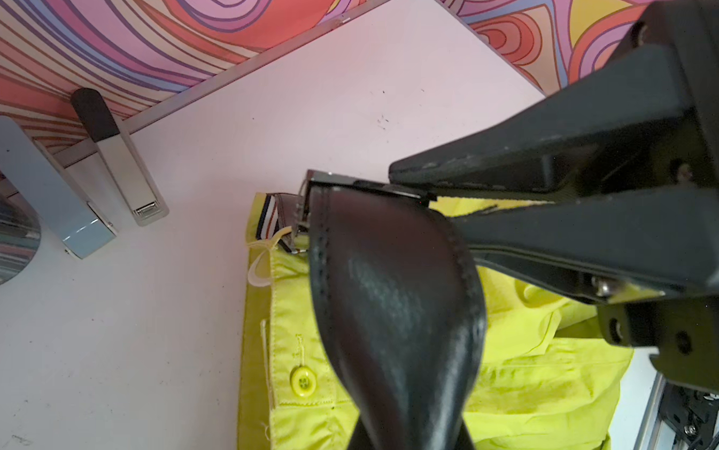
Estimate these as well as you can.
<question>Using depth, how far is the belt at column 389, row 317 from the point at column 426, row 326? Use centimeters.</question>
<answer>About 0.8 cm.</answer>
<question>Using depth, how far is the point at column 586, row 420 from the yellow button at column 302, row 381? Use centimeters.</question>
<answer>About 28.7 cm.</answer>
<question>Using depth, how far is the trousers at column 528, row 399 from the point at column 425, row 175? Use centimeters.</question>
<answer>About 29.4 cm.</answer>
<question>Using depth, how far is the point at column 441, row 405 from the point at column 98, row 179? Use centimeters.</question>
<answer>About 51.0 cm.</answer>
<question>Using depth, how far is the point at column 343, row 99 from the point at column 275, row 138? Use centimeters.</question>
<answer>About 12.8 cm.</answer>
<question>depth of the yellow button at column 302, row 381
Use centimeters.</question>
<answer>About 24.0 cm.</answer>
